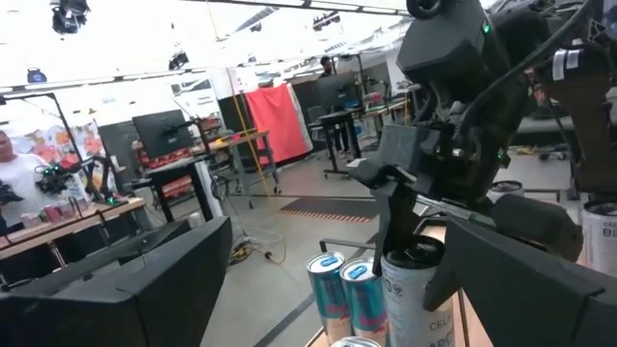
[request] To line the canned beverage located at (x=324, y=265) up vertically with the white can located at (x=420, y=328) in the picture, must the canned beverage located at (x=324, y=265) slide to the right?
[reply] yes
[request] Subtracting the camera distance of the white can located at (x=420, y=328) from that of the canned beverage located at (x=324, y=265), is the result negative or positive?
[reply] positive
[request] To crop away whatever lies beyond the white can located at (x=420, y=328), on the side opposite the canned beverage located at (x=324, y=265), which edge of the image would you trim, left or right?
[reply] right
